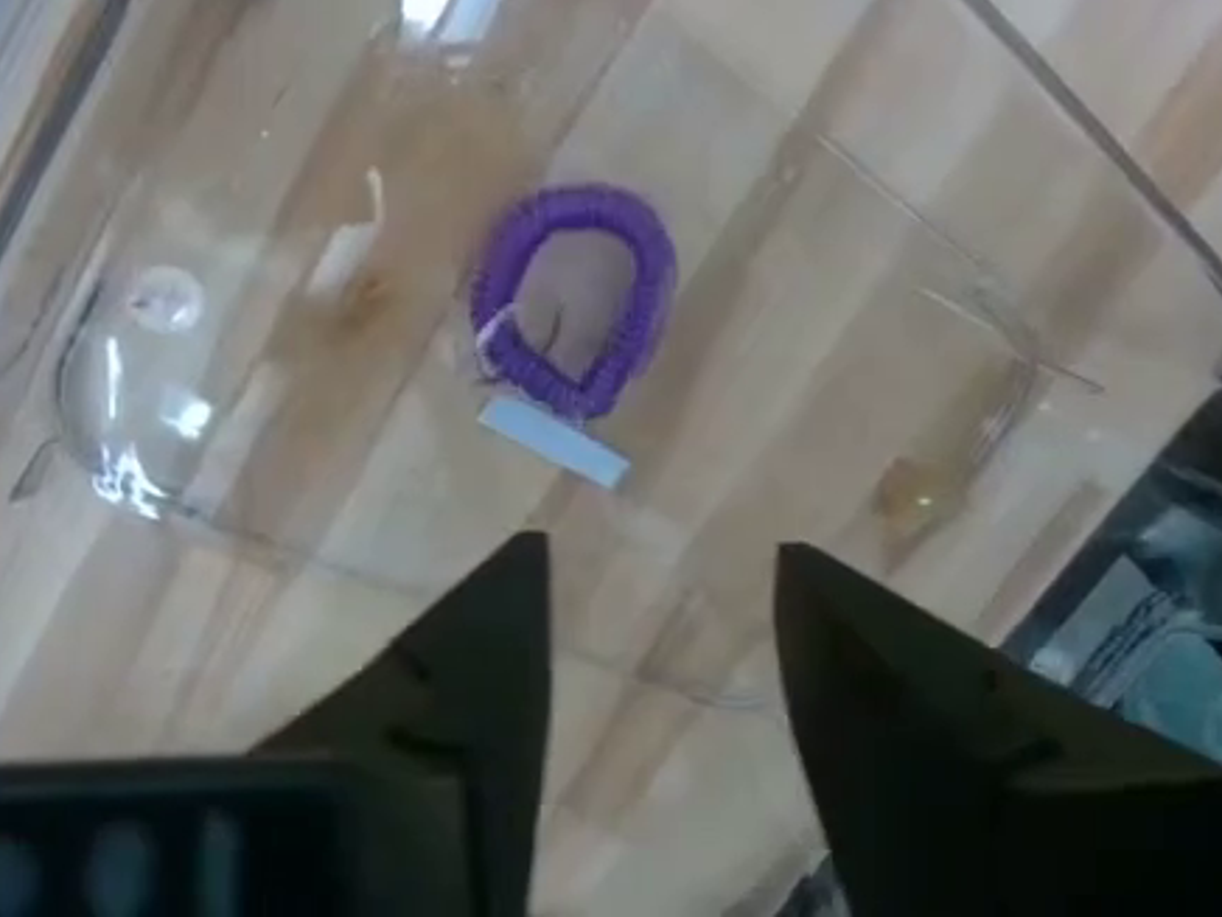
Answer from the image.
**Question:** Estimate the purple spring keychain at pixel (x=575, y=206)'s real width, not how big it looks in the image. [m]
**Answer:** Roughly 0.045 m.

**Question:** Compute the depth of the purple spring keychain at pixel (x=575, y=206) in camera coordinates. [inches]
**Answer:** Roughly 7.7 in.

